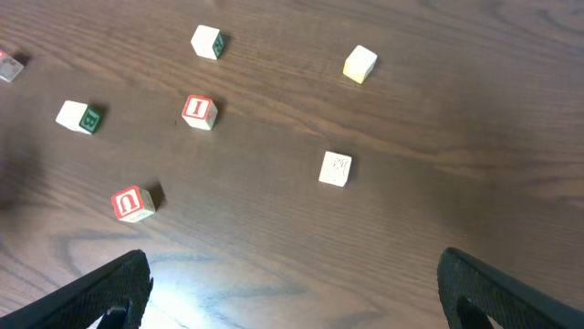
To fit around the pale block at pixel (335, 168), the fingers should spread 3.1 centimeters.
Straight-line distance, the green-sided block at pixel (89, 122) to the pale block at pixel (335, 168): 31.9 centimeters.
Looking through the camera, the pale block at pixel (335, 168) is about 33.5 centimeters away.
